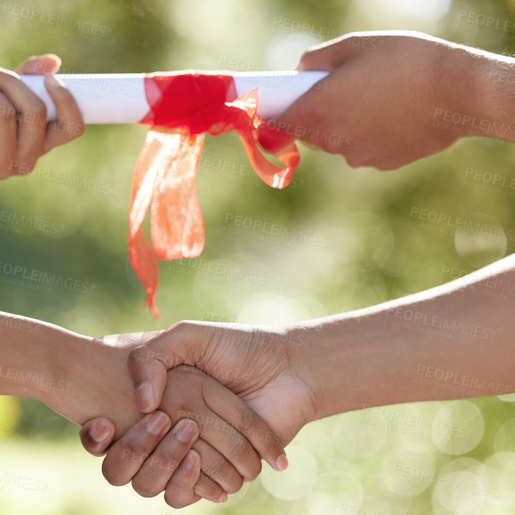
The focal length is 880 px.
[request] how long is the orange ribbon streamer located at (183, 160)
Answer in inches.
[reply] 6.1 inches
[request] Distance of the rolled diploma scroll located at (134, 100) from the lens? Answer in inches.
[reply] 21.1 inches
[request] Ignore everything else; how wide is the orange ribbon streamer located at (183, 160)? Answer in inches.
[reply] 3.6 inches
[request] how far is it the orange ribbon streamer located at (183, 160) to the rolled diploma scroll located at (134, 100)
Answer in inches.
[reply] 1.9 inches
